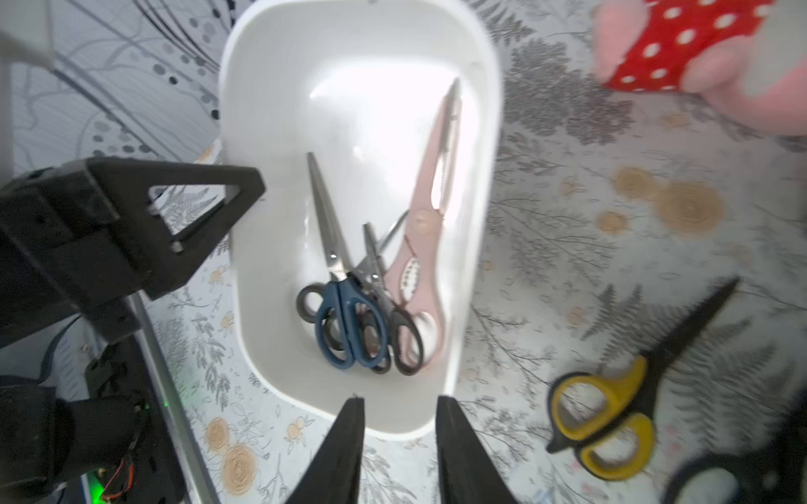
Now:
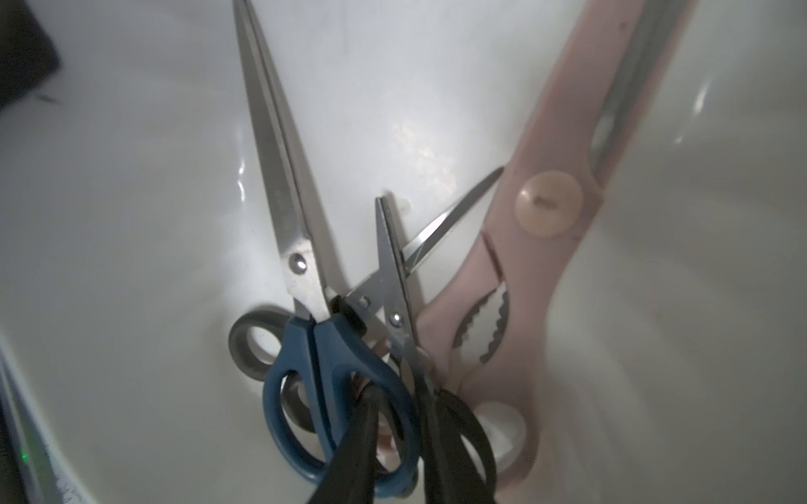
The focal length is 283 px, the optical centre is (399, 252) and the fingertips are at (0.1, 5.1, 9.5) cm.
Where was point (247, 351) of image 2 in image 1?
[304, 308]
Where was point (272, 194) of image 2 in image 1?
[322, 226]
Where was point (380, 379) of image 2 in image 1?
[370, 305]
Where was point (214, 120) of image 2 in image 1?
[296, 198]
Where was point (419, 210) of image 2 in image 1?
[380, 228]
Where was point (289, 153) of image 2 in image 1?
[328, 209]
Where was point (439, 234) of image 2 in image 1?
[389, 237]
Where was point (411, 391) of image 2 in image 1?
[384, 313]
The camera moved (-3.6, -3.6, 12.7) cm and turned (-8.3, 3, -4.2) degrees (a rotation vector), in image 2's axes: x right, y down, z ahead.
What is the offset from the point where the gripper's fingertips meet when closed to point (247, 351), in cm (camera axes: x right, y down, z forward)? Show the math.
In image 1: (304, 308)
Lens distortion: small
With the camera's turn undone = (304, 308) rotated by (8.3, -3, 4.2) degrees = (287, 259)
Shift in y = 259 − 351 = -92 px
Pixels from centre = 259 − 252 = 7 px
Depth = (focal length × move down − pixels from centre × move ahead) / shift = (283 × (-3.6) − 7 × 12.7) / (-92) = (-1018.8 − 88.9) / (-92) = -1107.7 / (-92) = 12.0 cm
Right of the camera ≈ -6.4 cm
Down from the camera ≈ 4.0 cm
Offset = (right, down, depth) − fingertips = (-6.4, 4.0, 12.0) − (0.1, 5.1, 9.5) = (-6.5, -1.1, 2.5) cm
Would closing now pinch that exact spot? no
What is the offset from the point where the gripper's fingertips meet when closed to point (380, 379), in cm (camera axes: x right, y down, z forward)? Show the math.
In image 1: (370, 305)
Lens distortion: small
With the camera's turn undone = (370, 305) rotated by (8.3, -3, 4.2) degrees = (353, 261)
Shift in y = 261 − 379 = -118 px
Pixels from centre = 261 − 252 = 9 px
Depth = (focal length × move down − pixels from centre × move ahead) / shift = (283 × (-3.6) − 9 × 12.7) / (-118) = (-1018.8 − 114.3) / (-118) = -1133.1 / (-118) = 9.6 cm
Right of the camera ≈ -0.6 cm
Down from the camera ≈ 4.0 cm
Offset = (right, down, depth) − fingertips = (-0.6, 4.0, 9.6) − (0.1, 5.1, 9.5) = (-0.7, -1.1, 0.1) cm
Would closing now pinch that exact spot? maybe
